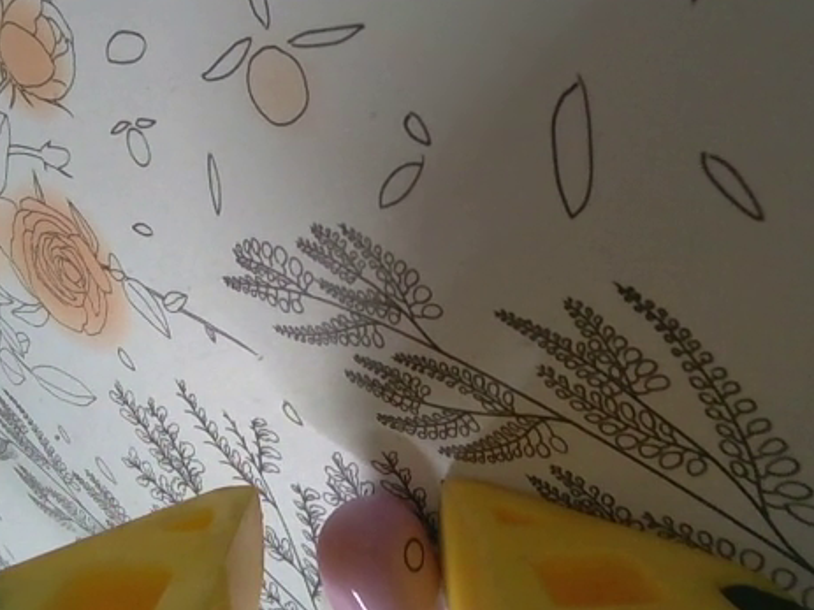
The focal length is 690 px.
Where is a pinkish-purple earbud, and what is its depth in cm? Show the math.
Pixel: (380, 580)
Opposite edges: (327, 601), (436, 554)
Size in pixels = √((436 − 327)² + (601 − 554)²) = 119 px
Actual size ≈ 1.6 cm
Depth = focal length × actual size ÷ size in pixels = 690 × 1.6 ÷ 119 = 9.3 cm
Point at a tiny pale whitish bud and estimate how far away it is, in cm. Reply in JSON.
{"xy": [36, 157], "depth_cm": 11.4}
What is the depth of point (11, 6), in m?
0.102
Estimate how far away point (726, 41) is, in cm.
5.4
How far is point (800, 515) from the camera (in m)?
0.066
